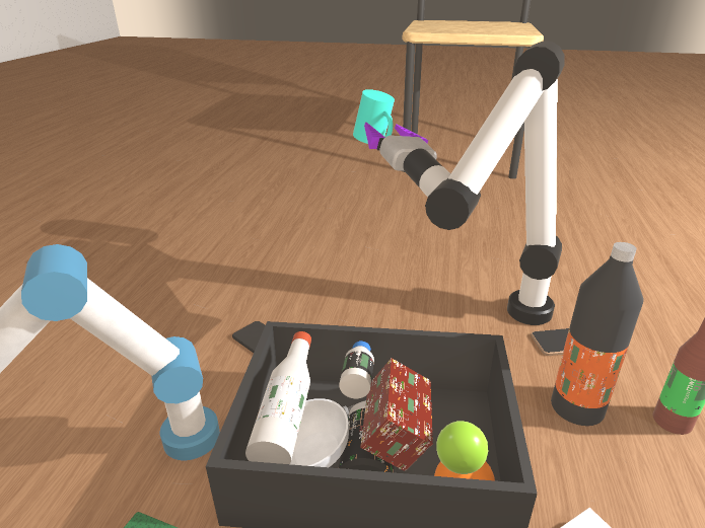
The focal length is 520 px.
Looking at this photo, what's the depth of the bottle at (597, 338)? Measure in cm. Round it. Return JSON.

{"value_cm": 76}

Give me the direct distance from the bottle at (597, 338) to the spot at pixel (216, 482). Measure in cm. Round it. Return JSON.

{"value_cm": 57}

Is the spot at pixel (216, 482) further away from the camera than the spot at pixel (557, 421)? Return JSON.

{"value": false}

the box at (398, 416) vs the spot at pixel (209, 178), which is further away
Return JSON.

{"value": "spot at pixel (209, 178)"}

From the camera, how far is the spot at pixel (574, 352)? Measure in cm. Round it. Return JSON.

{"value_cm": 80}

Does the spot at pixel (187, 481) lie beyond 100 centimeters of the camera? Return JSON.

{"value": false}

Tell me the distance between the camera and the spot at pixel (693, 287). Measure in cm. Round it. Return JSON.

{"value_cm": 120}

